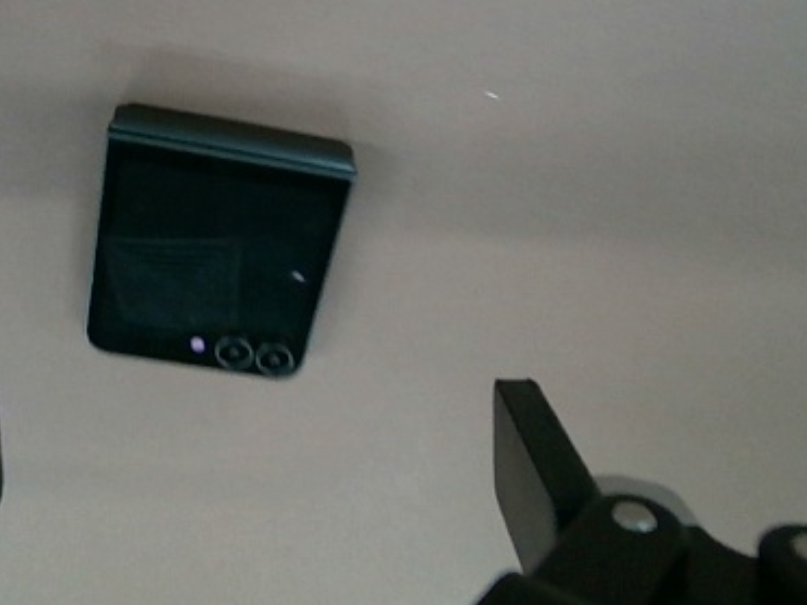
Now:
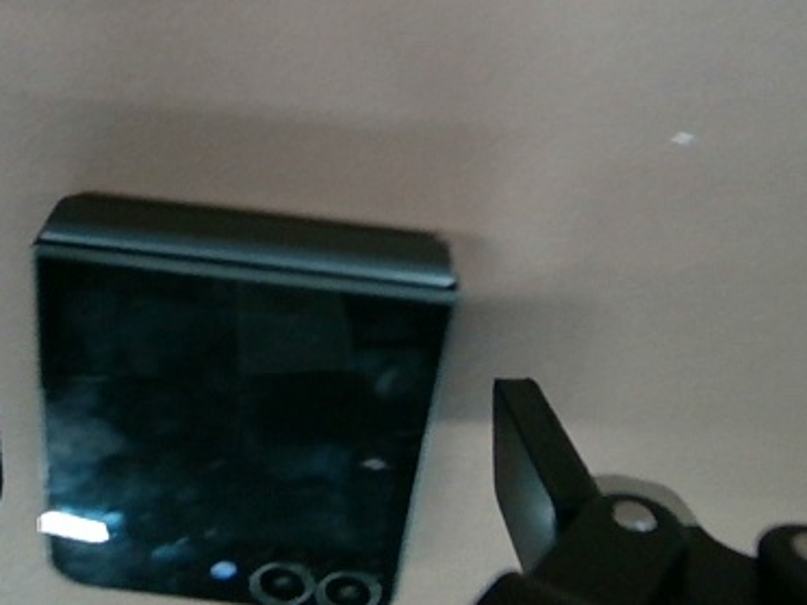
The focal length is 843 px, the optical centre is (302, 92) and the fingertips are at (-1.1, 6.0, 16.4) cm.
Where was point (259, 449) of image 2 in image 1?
[227, 267]
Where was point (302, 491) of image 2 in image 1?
[251, 294]
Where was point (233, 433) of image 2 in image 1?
[213, 256]
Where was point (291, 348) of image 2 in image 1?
[255, 202]
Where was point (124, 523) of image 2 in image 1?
[138, 312]
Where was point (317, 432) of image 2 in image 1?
[264, 257]
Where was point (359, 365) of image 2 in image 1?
[293, 214]
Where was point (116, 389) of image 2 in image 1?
[145, 224]
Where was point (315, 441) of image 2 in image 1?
[262, 263]
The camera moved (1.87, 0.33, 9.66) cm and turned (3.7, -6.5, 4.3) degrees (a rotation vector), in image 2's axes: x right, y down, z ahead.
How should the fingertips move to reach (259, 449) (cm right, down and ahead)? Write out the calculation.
Same point in image 1: (227, 267)
Lens distortion: small
With the camera's turn undone = (227, 267) rotated by (-3.7, 6.5, -4.3) degrees = (338, 326)
Parallax in y = 326 − 449 = -123 px
Pixels from centre = 326 − 92 = 234 px
Depth = (focal length × move down − pixels from centre × move ahead) ÷ parallax = (843 × 0.33 − 234 × 9.66) ÷ (-123) = (278.19 − 2260.44) ÷ (-123) = -1982.25 ÷ (-123) = 16.1 cm
Right of the camera = (x − centre x) × depth ÷ focal length = (259 − 302) × 16.1 ÷ 843 = -0.8 cm
Down from the camera = (y − centre y) × depth ÷ focal length = (449 − 92) × 16.1 ÷ 843 = 6.8 cm
Offset = (right, down, depth) − fingertips = (-0.8, 6.8, 16.1) − (-1.1, 6.0, 16.4) = (0.3, 0.8, -0.3) cm
Between the fingers? yes
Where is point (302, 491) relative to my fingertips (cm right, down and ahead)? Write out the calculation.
Same point in image 1: (251, 294)
Lens distortion: small
With the camera's turn undone = (251, 294) rotated by (-3.7, 6.5, -4.3) degrees = (364, 352)
Parallax in y = 352 − 491 = -139 px
Pixels from centre = 352 − 92 = 260 px
Depth = (focal length × move down − pixels from centre × move ahead) ÷ parallax = (843 × 0.33 − 260 × 9.66) ÷ (-139) = (278.19 − 2511.6) ÷ (-139) = -2233.41 ÷ (-139) = 16.1 cm
Right of the camera = (x − centre x) × depth ÷ focal length = (302 − 302) × 16.1 ÷ 843 = 0.0 cm
Down from the camera = (y − centre y) × depth ÷ focal length = (491 − 92) × 16.1 ÷ 843 = 7.6 cm
Offset = (right, down, depth) − fingertips = (0.0, 7.6, 16.1) − (-1.1, 6.0, 16.4) = (1.1, 1.6, -0.3) cm
Between the fingers? maybe
